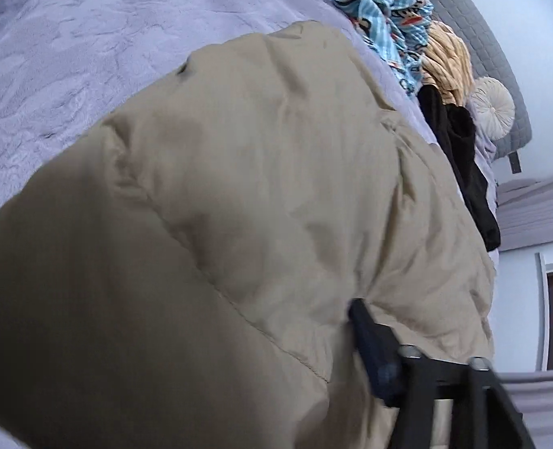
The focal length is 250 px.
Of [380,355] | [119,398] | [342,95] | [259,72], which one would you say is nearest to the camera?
[119,398]

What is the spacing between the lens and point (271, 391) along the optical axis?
6.9cm

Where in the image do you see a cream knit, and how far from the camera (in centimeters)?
[448, 59], 53.1 centimeters

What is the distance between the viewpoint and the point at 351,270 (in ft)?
0.355

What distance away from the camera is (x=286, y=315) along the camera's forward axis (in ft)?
0.276

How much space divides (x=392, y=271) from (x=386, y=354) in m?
0.066

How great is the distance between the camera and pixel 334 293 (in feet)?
0.327

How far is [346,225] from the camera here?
0.362 ft

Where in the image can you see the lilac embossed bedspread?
(80, 43)

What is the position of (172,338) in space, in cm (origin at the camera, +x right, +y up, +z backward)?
(-2.9, -3.1, -6.0)

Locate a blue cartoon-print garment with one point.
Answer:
(379,7)

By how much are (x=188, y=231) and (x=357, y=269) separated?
7.8cm

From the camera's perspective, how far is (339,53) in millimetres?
149

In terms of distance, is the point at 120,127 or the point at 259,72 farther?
the point at 259,72

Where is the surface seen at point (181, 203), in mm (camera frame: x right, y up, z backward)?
(-29, 7, -73)

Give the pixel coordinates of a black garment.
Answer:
(464,156)

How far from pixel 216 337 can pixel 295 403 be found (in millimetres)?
39

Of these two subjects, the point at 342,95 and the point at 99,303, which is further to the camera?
the point at 342,95

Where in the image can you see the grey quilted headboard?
(480,31)

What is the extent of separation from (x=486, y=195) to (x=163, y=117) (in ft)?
2.883

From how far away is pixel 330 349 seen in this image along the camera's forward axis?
0.091 metres

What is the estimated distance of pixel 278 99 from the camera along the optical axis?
0.110 metres
